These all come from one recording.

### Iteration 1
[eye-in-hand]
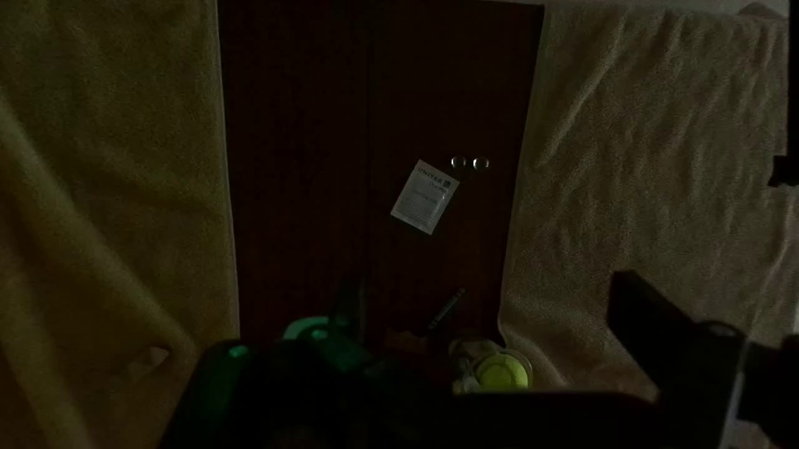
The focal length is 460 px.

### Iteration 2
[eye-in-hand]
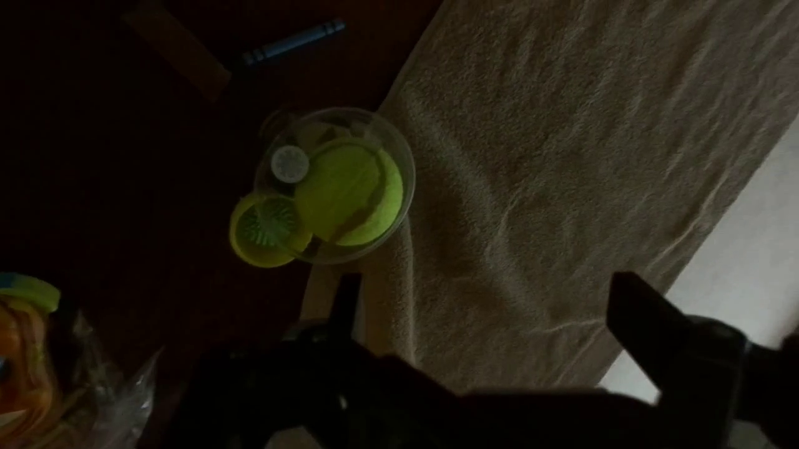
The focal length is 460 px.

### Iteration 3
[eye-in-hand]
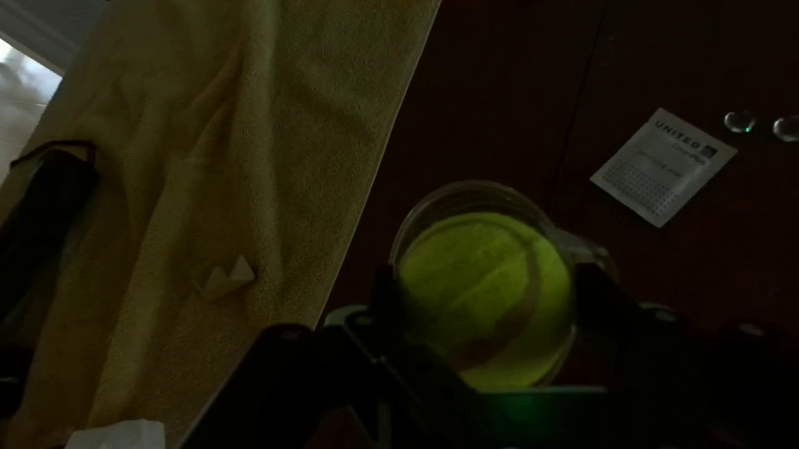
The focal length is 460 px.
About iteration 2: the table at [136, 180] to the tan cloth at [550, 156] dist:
36.4 cm
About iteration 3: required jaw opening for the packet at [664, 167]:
8.0 cm
